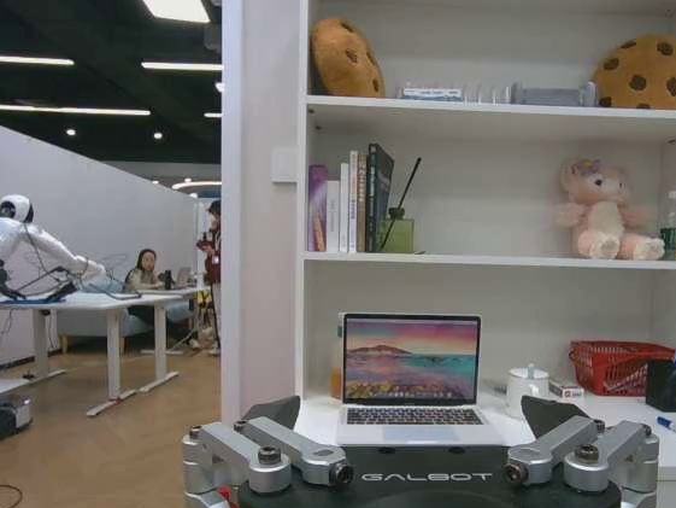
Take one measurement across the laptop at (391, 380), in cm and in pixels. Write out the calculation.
True size ≈ 29.5 cm
Opposite edges: (344, 380), (477, 380)
Apparent size = 477 - 344 = 133 px
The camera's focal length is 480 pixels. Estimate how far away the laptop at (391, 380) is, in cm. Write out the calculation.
Distance from the camera = focal length * true size / apparent size = 480 * 29.5 / 133 = 106.5 cm
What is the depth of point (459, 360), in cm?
104.5
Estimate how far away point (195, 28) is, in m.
5.374
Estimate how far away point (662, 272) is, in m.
1.307
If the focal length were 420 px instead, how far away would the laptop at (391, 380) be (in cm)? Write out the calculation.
Distance from the camera = focal length * true size / apparent size = 420 * 29.5 / 133 = 93.2 cm
